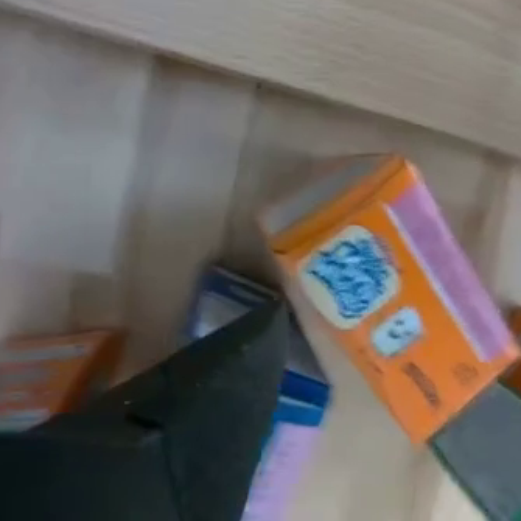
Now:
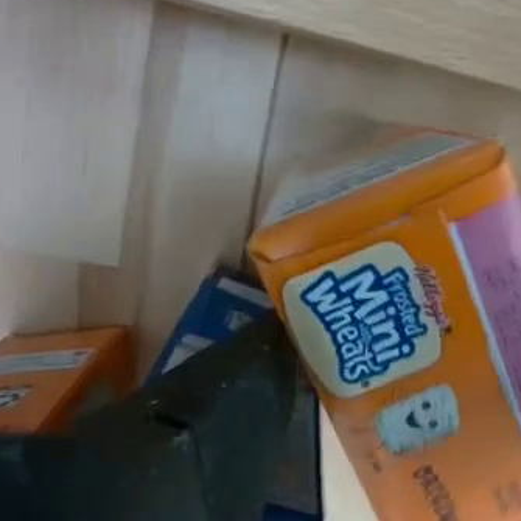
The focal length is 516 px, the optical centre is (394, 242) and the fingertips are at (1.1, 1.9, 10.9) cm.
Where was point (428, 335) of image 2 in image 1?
[390, 277]
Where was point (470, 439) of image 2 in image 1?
[431, 337]
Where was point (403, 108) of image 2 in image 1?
[351, 146]
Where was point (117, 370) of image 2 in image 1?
[108, 367]
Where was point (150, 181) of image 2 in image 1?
[141, 203]
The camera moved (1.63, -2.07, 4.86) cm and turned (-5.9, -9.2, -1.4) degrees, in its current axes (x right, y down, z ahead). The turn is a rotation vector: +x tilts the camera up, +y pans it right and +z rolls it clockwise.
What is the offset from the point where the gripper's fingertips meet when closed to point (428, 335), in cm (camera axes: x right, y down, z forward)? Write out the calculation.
Same point in image 1: (390, 277)
Lens distortion: small
Corrected for the turn = (390, 277) rotated by (5.9, 9.2, 1.4) degrees = (473, 225)
Shift in y = 225 - 335 = -110 px
Pixels from centre = 225 - 242 = -17 px
Depth = (focal length · move down - pixels from centre · move ahead) / shift = (516 · (-2.07) - (-17) · 4.86) / (-110) = (-1068.12 - (-82.62)) / (-110) = -985.5 / (-110) = 9.0 cm
Right of the camera = (x - centre x) · depth / focal length = (428 - 394) · 9.0 / 516 = 0.6 cm
Down from the camera = (y - centre y) · depth / focal length = (335 - 242) · 9.0 / 516 = 1.6 cm
From the fingertips = (right, down, depth) - fingertips = (0.6, 1.6, 9.0) - (1.1, 1.9, 10.9) = (-0.5, -0.3, -1.9) cm
Between the fingers? yes
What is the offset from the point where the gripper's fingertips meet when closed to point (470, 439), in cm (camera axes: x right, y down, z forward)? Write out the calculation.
Same point in image 1: (431, 337)
Lens distortion: small
Corrected for the turn = (431, 337) rotated by (5.9, 9.2, 1.4) degrees = (513, 286)
Shift in y = 286 - 439 = -153 px
Pixels from centre = 286 - 242 = 44 px
Depth = (focal length · move down - pixels from centre · move ahead) / shift = (516 · (-2.07) - 44 · 4.86) / (-153) = (-1068.12 - 213.84) / (-153) = -1281.96 / (-153) = 8.4 cm
Right of the camera = (x - centre x) · depth / focal length = (470 - 394) · 8.4 / 516 = 1.2 cm
Down from the camera = (y - centre y) · depth / focal length = (439 - 242) · 8.4 / 516 = 3.2 cm
From the fingertips = (right, down, depth) - fingertips = (1.2, 3.2, 8.4) - (1.1, 1.9, 10.9) = (0.1, 1.3, -2.5) cm
Between the fingers? maybe
